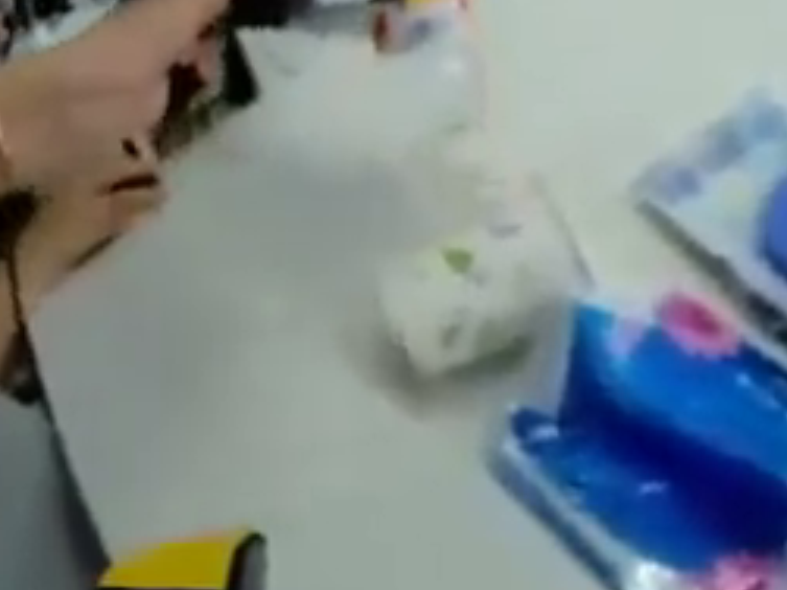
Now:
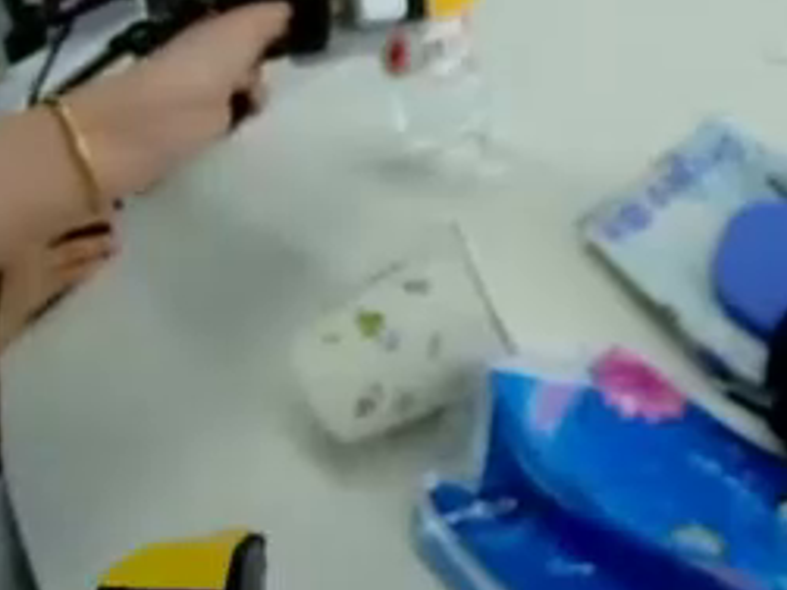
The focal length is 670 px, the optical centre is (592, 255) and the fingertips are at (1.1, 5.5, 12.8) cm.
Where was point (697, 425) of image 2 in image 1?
[751, 362]
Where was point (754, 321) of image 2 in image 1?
out of view
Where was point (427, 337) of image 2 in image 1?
[514, 275]
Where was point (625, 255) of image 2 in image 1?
[679, 213]
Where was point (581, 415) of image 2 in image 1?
[649, 350]
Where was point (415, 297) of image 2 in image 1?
[502, 238]
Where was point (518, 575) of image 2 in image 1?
[592, 492]
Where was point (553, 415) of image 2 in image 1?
[625, 349]
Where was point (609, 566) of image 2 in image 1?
[679, 482]
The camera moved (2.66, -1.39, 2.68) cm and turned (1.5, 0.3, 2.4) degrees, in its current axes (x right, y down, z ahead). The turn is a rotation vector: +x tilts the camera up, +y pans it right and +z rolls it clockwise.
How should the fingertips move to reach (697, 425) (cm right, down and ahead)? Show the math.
Match in image 1: (751, 362)
Lens distortion: small
Without the rotation = (751, 362) rotated by (-1.5, -0.3, -2.4) degrees = (753, 373)
Shift in x = 753 - 697 = 56 px
Pixels from centre = 753 - 592 = 161 px
Depth = (focal length · move right - pixels from centre · move ahead) / shift = (670 · 2.66 - 161 · 2.68) / 56 = (1782.2 - 431.48) / 56 = 1350.72 / 56 = 24.1 cm
Right of the camera ≈ 3.9 cm
Down from the camera ≈ 6.3 cm
From the fingertips = (right, down, depth) - fingertips = (3.9, 6.3, 24.1) - (1.1, 5.5, 12.8) = (2.8, 0.8, 11.3) cm
Between the fingers? no
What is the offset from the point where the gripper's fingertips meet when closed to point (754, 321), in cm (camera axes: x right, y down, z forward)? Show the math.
Match in image 1: out of view, so can't triangulate
Estimated depth ≈ 26.2 cm
Right of the camera ≈ 6.5 cm
Down from the camera ≈ 2.7 cm
From the fingertips = (right, down, depth) - fingertips = (6.5, 2.7, 26.2) - (1.1, 5.5, 12.8) = (5.4, -2.8, 13.4) cm
Between the fingers? no
